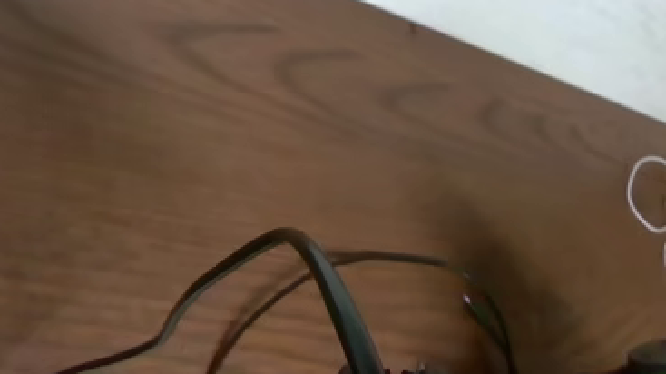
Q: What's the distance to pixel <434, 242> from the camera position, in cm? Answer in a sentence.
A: The depth of pixel <434, 242> is 52.5 cm.
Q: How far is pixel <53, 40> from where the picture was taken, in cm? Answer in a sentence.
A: The distance from the camera to pixel <53, 40> is 40.2 cm.
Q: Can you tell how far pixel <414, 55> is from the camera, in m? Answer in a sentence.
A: The distance between the lens and pixel <414, 55> is 0.597 m.
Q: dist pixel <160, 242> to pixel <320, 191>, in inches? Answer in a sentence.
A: As the crow flies, pixel <160, 242> to pixel <320, 191> is 5.3 in.
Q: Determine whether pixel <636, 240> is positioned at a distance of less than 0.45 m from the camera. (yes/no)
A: No.
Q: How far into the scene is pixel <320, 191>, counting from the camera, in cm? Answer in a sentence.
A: The distance from the camera to pixel <320, 191> is 47.5 cm.
